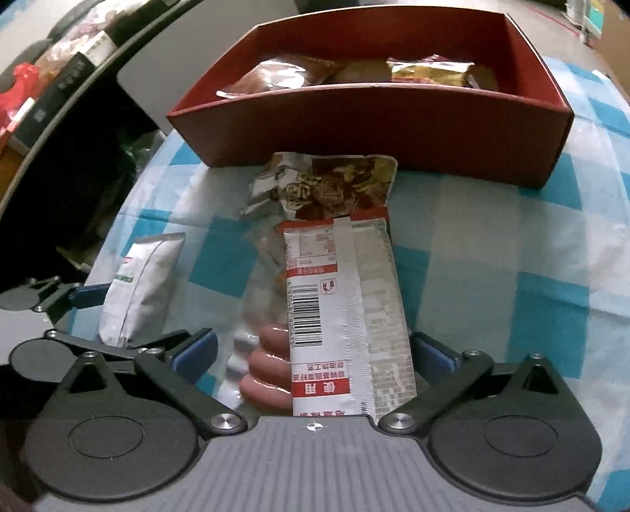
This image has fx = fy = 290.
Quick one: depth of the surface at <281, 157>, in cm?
20.2 cm
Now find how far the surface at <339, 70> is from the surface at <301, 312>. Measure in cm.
26.4 cm
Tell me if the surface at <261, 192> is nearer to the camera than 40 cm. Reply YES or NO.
YES
